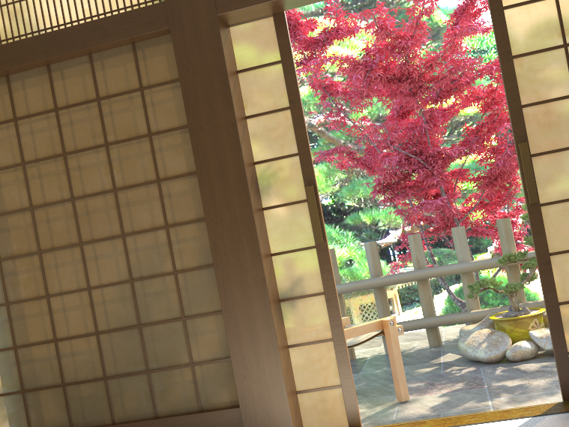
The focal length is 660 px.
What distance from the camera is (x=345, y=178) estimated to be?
9548 mm

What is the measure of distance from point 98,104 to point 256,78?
2.85ft

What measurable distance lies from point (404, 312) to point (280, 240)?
20.4 ft

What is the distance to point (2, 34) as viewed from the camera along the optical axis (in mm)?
3838

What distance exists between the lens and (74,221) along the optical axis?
3.72 meters

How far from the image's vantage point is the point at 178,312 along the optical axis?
11.7 feet

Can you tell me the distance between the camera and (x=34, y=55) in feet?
12.1

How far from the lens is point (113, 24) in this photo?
11.8 feet

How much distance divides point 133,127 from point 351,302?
6318 mm

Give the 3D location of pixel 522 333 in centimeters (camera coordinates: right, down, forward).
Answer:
(183, 92, 497)

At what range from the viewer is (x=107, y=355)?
3.67 metres

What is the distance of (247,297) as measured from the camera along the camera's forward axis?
3394 millimetres

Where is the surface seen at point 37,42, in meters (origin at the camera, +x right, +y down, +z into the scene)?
(-1.32, -0.91, 3.69)

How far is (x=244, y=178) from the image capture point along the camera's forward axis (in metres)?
3.40

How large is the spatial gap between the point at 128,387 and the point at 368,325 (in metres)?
1.50

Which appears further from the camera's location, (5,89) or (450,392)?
(450,392)

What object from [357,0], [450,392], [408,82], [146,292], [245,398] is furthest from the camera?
[357,0]

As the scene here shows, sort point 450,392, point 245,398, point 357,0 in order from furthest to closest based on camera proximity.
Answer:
point 357,0
point 450,392
point 245,398

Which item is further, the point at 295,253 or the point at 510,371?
the point at 510,371

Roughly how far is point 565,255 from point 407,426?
1.17 meters

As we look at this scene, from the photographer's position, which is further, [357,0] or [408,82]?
[357,0]

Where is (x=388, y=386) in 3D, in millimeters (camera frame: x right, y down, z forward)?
(747, 1237, 4693)

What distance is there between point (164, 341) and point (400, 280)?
2.81m
